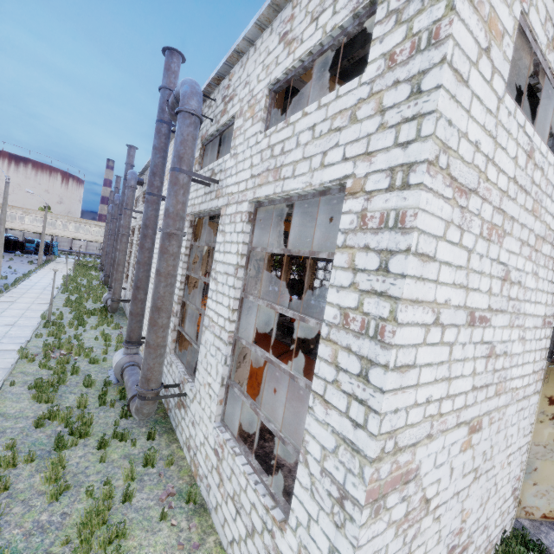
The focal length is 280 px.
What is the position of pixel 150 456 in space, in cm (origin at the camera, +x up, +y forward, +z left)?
(-461, 711, 325)

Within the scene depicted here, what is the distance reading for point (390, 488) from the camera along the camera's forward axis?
11.0 feet

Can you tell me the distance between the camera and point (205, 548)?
17.6 feet

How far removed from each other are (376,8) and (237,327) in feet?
19.6

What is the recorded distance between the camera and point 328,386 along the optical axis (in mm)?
3682

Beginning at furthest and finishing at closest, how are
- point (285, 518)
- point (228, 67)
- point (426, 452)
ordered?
point (228, 67), point (285, 518), point (426, 452)

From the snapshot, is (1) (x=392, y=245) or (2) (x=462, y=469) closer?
(1) (x=392, y=245)

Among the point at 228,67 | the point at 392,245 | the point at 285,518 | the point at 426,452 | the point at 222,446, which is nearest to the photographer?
the point at 392,245

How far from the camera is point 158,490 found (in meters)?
6.47

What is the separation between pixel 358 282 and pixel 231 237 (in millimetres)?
4066

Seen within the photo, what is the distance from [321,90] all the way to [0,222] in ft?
86.0

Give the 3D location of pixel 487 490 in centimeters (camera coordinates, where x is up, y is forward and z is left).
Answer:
(-417, 541, -412)

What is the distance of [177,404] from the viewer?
28.6ft

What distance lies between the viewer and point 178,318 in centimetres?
1017

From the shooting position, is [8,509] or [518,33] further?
[8,509]

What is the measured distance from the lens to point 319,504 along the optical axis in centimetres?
358

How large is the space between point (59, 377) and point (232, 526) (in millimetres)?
8725

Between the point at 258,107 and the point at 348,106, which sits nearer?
the point at 348,106

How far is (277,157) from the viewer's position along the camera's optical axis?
5406 mm

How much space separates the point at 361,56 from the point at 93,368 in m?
14.4

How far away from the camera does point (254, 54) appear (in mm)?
6879

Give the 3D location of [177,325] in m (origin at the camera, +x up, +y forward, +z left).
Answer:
(-1.79, 10.16, 3.67)

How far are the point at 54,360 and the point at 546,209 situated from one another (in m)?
16.9
